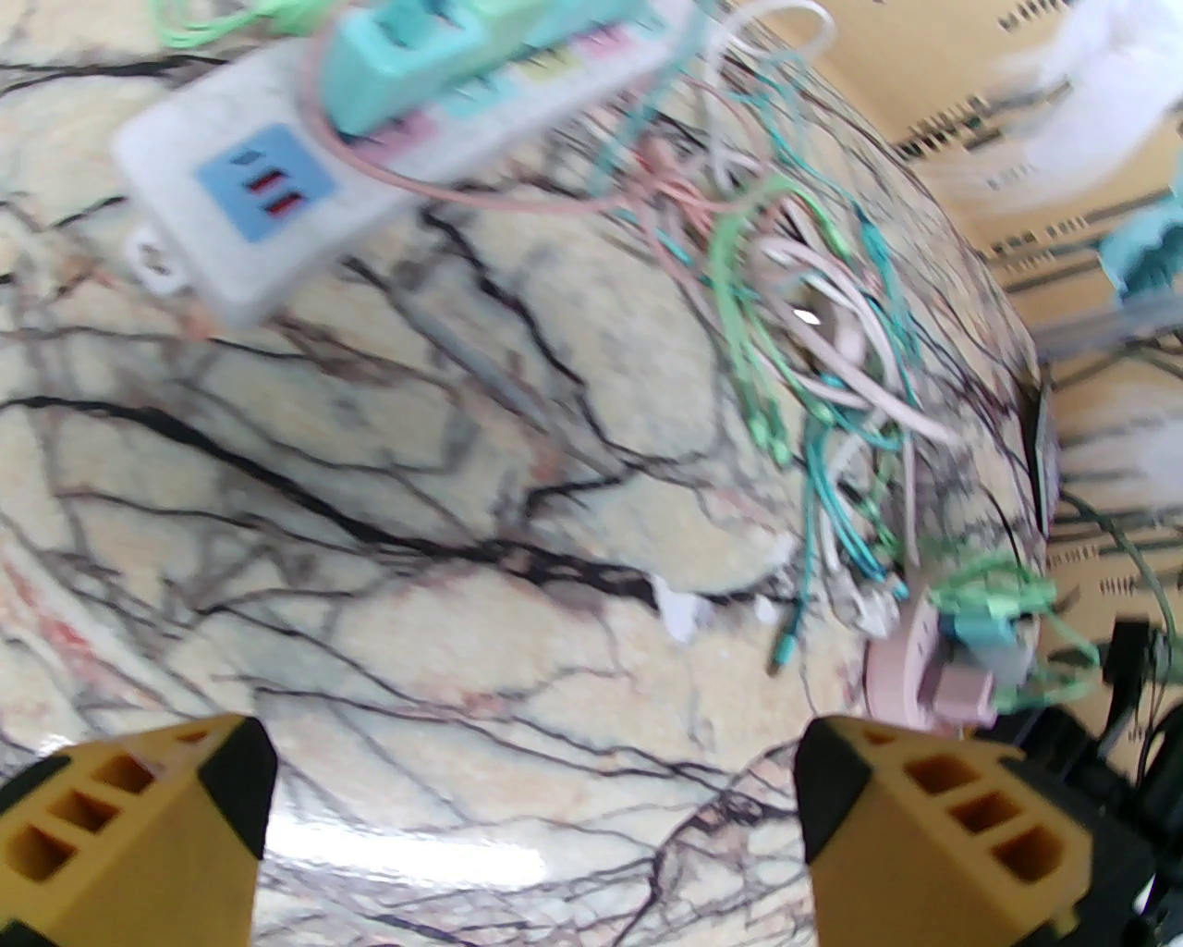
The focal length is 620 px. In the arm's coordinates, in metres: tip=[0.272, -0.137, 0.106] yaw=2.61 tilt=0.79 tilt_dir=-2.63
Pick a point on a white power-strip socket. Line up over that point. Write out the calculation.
White power-strip socket: pixel (248, 208)
Spot straight below the gripper: (364, 660)
Error right in the picture ≈ -0.050 m
Error up in the picture ≈ 0.124 m
Picture right, in the arm's axes = (cos(yaw), sin(yaw)) = (cos(2.61), sin(2.61)) = (-0.862, 0.507)
Picture up, in the arm's axes = (-sin(yaw), cos(yaw)) = (-0.507, -0.862)
Move = error right · picture right + error up · picture up = -0.050 · (-0.862, 0.507) + 0.124 · (-0.507, -0.862) = (-0.020, -0.132) m
Target = tip + move = (0.272, -0.137) + (-0.020, -0.132) = (0.252, -0.269) m
Length of the move = √((-0.020)² + (-0.132)²) = 0.134 m
Lined up to begin with (within 0.02 m)? 0.134 ≥ 0.02, so no
